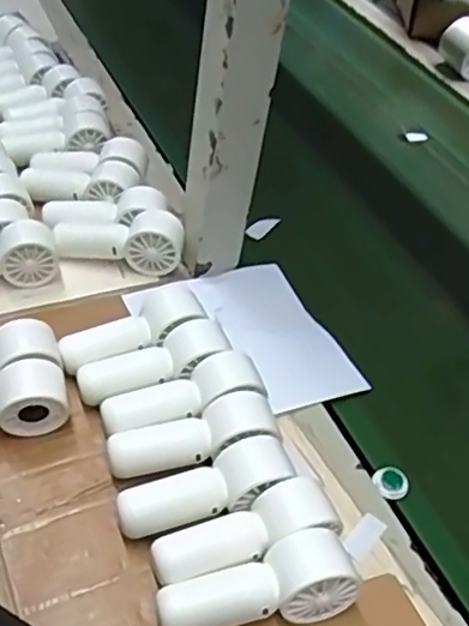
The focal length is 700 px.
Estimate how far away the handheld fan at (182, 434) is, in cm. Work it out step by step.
Edges: (109, 465), (269, 409)
Actual size ≈ 11.1 cm
Size in the image = √((269 − 109)² + (465 − 409)²) = 170 px
Distance from the camera = focal length × actual size / size in the image = 700 × 11.1 / 170 = 45.7 cm
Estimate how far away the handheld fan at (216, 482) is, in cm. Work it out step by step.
Edges: (119, 526), (287, 454)
Actual size ≈ 11.2 cm
Size in the image = √((287 − 119)² + (526 − 454)²) = 183 px
Distance from the camera = focal length × actual size / size in the image = 700 × 11.2 / 183 = 42.8 cm
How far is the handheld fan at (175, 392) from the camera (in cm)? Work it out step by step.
Edges: (100, 415), (257, 370)
Actual size ≈ 11.1 cm
Size in the image = √((257 − 100)² + (415 − 370)²) = 163 px
Distance from the camera = focal length × actual size / size in the image = 700 × 11.1 / 163 = 47.7 cm
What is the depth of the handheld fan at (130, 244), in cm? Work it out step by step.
Edges: (52, 229), (182, 257)
Actual size ≈ 11.3 cm
Size in the image = √((182 − 52)² + (257 − 229)²) = 133 px
Distance from the camera = focal length × actual size / size in the image = 700 × 11.3 / 133 = 59.5 cm
